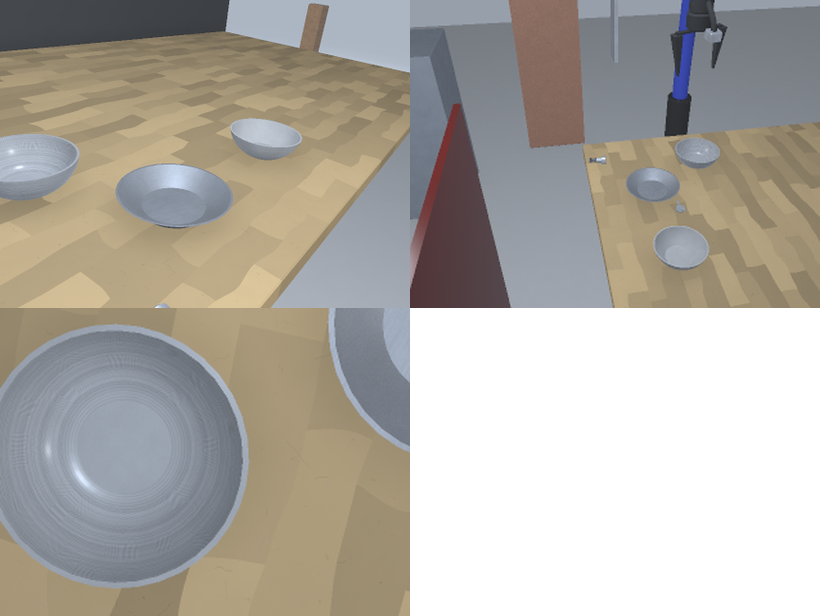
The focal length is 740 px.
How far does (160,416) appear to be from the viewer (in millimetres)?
403

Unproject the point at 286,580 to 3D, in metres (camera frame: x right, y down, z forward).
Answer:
(0.046, 0.067, 0.421)

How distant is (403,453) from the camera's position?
41.0 cm

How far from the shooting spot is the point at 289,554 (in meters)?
0.419

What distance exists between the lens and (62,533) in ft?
1.287

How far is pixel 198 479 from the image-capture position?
40.0cm

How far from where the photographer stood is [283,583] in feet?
1.383

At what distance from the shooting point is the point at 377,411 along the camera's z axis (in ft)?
1.265

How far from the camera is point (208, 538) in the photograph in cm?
37.3

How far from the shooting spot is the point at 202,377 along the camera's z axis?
0.372m
